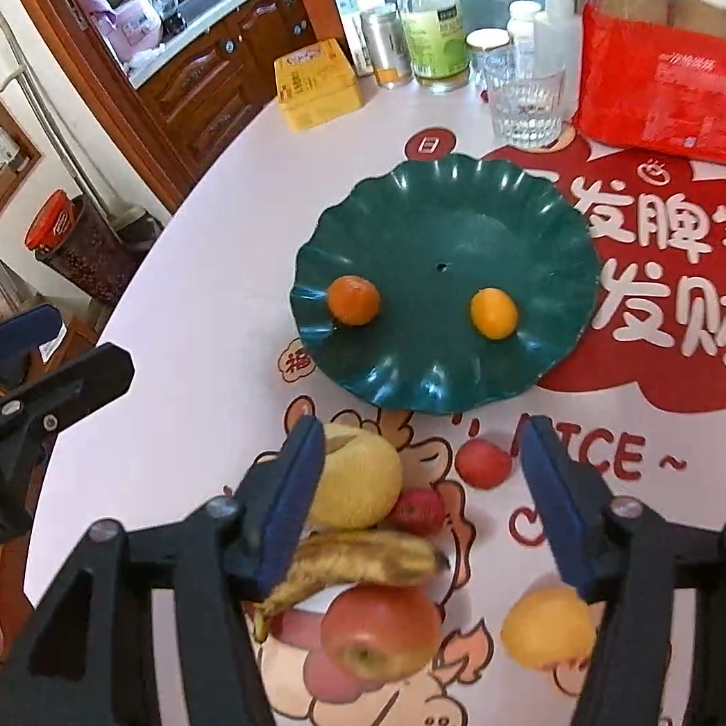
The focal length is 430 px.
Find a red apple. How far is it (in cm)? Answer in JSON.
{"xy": [382, 631], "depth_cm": 17.6}
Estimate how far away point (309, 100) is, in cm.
47.5
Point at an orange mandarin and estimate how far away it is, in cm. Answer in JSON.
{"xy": [353, 300], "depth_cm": 30.6}
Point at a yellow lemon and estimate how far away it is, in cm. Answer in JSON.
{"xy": [547, 631], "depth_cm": 16.9}
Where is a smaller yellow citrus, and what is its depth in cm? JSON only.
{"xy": [493, 312], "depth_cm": 28.7}
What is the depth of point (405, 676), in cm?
16.9
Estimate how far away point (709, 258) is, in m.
0.309
